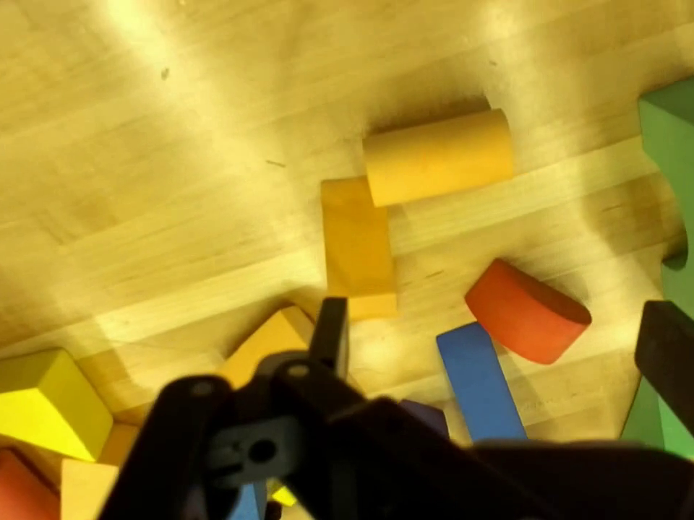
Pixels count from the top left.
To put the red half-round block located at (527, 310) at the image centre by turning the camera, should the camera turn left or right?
Right.

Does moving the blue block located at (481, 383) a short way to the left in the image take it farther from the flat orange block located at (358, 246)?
No.

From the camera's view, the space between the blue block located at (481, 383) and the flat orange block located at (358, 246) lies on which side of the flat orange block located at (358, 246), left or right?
Right.

